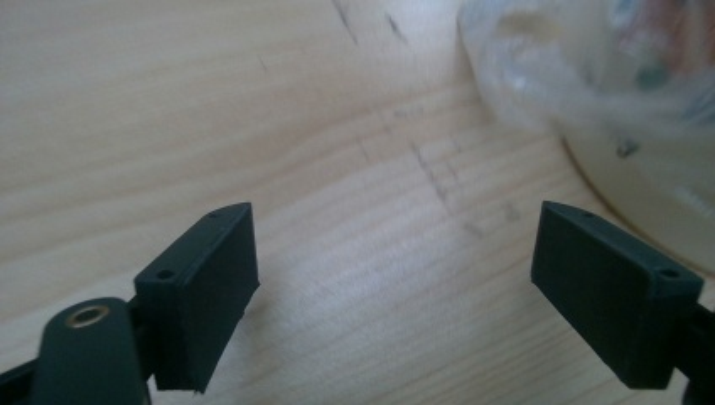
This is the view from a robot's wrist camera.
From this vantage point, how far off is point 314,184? Estimated at 15.2 centimetres.
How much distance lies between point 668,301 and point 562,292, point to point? roughly 2.5 centimetres
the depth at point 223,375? 11.7 centimetres or so.
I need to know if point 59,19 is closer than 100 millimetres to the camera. No
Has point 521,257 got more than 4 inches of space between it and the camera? Yes
